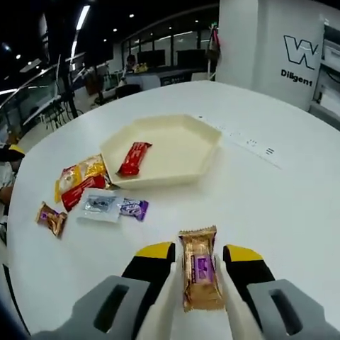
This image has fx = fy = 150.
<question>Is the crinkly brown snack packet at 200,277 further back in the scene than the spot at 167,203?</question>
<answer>no</answer>
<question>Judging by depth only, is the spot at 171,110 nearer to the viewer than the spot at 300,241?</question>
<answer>no</answer>
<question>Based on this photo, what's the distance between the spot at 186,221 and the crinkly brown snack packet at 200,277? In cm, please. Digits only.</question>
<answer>7.4</answer>
